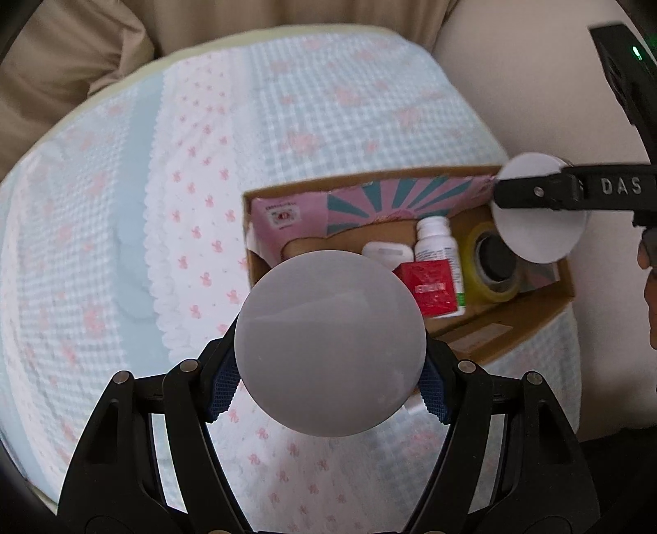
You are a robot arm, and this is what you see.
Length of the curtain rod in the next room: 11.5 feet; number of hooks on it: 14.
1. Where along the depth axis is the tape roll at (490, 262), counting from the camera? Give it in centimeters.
roughly 23.9 cm
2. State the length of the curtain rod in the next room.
11.5 feet
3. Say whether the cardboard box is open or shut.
The cardboard box is open.
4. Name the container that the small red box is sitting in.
An open cardboard box
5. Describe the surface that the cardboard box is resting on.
A pastel patchwork quilt
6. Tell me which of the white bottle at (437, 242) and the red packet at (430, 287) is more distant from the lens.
the white bottle
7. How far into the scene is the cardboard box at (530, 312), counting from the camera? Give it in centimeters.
roughly 19.4 cm
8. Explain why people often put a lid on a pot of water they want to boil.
A lid traps heat and steam, so the water boils sooner.
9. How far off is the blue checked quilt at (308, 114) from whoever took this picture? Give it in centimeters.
roughly 33.6 cm
